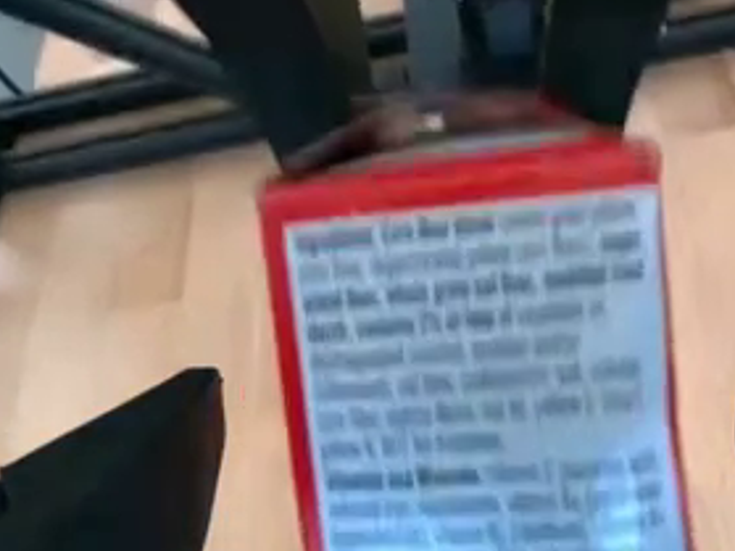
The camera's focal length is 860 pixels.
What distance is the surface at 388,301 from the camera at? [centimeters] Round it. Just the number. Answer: 8
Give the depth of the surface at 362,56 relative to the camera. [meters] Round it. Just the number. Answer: 0.14
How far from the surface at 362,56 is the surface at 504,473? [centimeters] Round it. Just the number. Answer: 9
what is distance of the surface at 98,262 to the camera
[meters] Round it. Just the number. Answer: 0.53
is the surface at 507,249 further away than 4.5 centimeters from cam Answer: yes
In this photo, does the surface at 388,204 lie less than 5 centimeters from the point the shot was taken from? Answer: no
